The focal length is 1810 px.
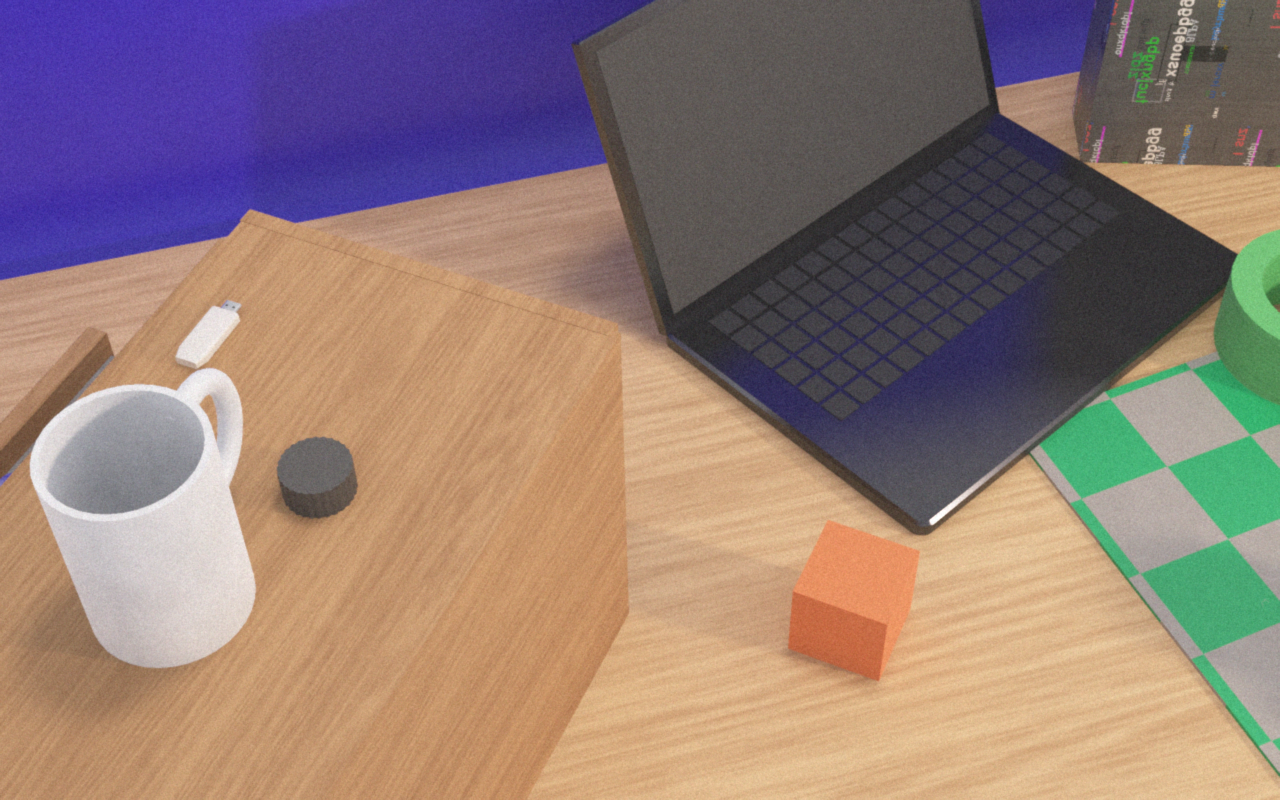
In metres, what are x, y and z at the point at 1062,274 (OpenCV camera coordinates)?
(0.265, -0.079, 1.134)

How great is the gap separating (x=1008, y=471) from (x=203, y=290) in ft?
1.543

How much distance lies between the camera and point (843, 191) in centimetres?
116.7

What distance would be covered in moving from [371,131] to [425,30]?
3.33 inches

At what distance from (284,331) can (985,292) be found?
483 millimetres

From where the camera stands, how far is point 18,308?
3.746 feet

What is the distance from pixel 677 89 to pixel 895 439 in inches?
9.46

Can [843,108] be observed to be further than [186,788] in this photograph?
Yes

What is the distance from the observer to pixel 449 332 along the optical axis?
81.9 centimetres

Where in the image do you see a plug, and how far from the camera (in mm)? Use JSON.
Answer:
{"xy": [208, 335], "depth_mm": 812}

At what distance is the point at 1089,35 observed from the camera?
1.205m

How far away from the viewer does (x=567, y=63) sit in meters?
1.209

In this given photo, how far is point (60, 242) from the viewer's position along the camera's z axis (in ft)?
3.936

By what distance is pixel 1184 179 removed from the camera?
3.973 ft

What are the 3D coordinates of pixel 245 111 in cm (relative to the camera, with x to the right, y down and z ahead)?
(-25.4, -18.6, 116.5)

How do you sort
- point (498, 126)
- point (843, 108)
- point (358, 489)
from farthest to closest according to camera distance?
point (498, 126)
point (843, 108)
point (358, 489)

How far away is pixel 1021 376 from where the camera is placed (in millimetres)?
1075

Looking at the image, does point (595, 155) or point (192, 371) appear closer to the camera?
point (192, 371)

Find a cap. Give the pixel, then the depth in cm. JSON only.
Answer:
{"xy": [317, 477], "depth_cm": 74.1}
